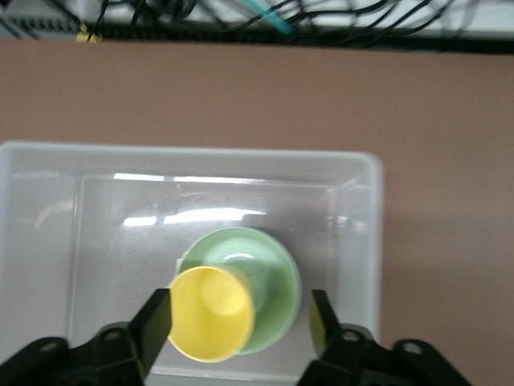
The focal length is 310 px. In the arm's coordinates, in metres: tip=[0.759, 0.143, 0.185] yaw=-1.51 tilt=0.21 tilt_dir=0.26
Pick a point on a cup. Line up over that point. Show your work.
Cup: pixel (210, 322)
Going straight down, the gripper lands at: (258, 272)
Gap right in the picture ≈ -0.048 m
Gap up in the picture ≈ -0.046 m
Picture right, in the arm's axes = (cos(yaw), sin(yaw)) = (cos(-1.51), sin(-1.51)) = (0.061, -0.998)
Picture up, in the arm's axes = (-sin(yaw), cos(yaw)) = (0.998, 0.061)
Move = gap right * picture right + gap up * picture up = -0.048 * (0.061, -0.998) + (-0.046) * (0.998, 0.061) = (-0.049, 0.045) m
New position = tip + move = (0.759, 0.143) + (-0.049, 0.045) = (0.710, 0.188) m
Distance to move = sqrt((-0.049)^2 + 0.045^2) = 0.067 m
Lined up before moving (within 0.02 m)? 0.067 >= 0.02, so no
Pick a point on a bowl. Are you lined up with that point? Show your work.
Bowl: pixel (275, 277)
Going straight down, the gripper lands at: (258, 272)
Gap right in the picture ≈ 0.018 m
Gap up in the picture ≈ -0.006 m
Picture right, in the arm's axes = (cos(yaw), sin(yaw)) = (cos(-1.51), sin(-1.51)) = (0.061, -0.998)
Picture up, in the arm's axes = (-sin(yaw), cos(yaw)) = (0.998, 0.061)
Move = gap right * picture right + gap up * picture up = 0.018 * (0.061, -0.998) + (-0.006) * (0.998, 0.061) = (-0.005, -0.018) m
New position = tip + move = (0.759, 0.143) + (-0.005, -0.018) = (0.754, 0.125) m
Distance to move = sqrt((-0.005)^2 + (-0.018)^2) = 0.019 m
Lined up (within 0.02 m)? 0.019 < 0.02, so yes
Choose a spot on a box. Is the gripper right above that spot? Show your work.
Box: pixel (193, 152)
Going straight down, the gripper lands at: (258, 272)
Gap right in the picture ≈ -0.046 m
Gap up in the picture ≈ 0.111 m
Picture right, in the arm's axes = (cos(yaw), sin(yaw)) = (cos(-1.51), sin(-1.51)) = (0.061, -0.998)
Picture up, in the arm's axes = (-sin(yaw), cos(yaw)) = (0.998, 0.061)
Move = gap right * picture right + gap up * picture up = -0.046 * (0.061, -0.998) + 0.111 * (0.998, 0.061) = (0.108, 0.053) m
New position = tip + move = (0.759, 0.143) + (0.108, 0.053) = (0.867, 0.196) m
Distance to move = sqrt(0.108^2 + 0.053^2) = 0.120 m
Lined up (within 0.02 m)? 0.120 >= 0.02, so no
